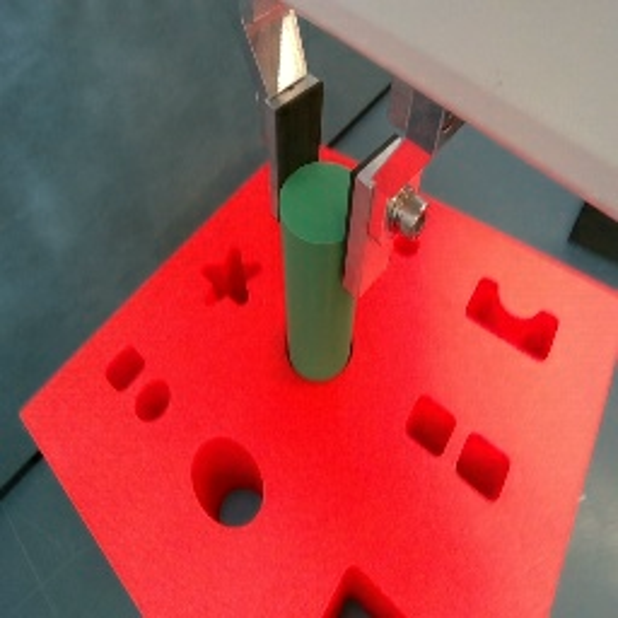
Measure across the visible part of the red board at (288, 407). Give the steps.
Physical size ≈ 25.8 cm
Edge pixels: (66, 365), (587, 465)
Size in the image = √((587 − 66)² + (465 − 365)²) = 531 px
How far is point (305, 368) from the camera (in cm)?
18.4
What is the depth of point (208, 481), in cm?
19.1
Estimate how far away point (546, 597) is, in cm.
13.7
